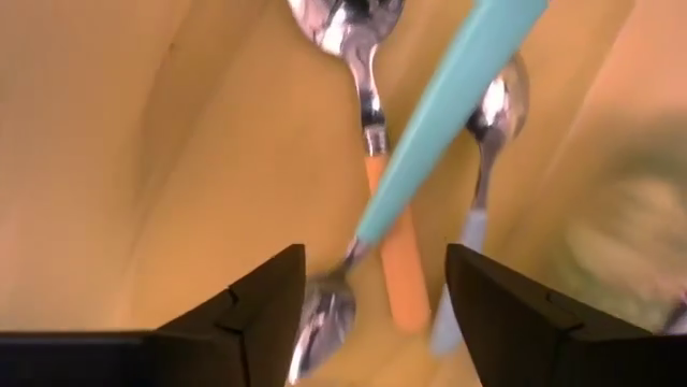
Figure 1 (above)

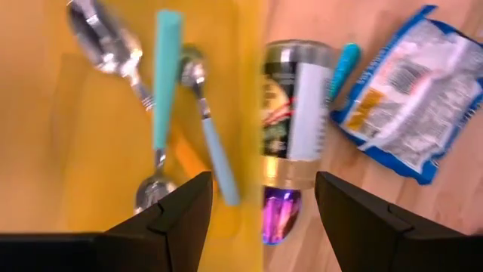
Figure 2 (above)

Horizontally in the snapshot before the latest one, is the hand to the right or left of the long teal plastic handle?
left
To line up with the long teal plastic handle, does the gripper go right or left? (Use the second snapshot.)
left
